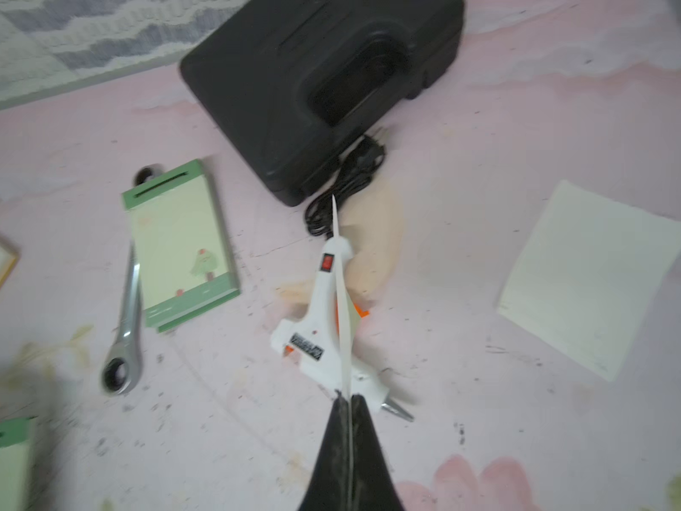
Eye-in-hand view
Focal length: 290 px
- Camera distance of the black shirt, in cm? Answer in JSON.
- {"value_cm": null}
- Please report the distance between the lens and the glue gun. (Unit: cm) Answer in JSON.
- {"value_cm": 23.6}
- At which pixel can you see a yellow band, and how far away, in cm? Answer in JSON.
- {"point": null, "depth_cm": null}
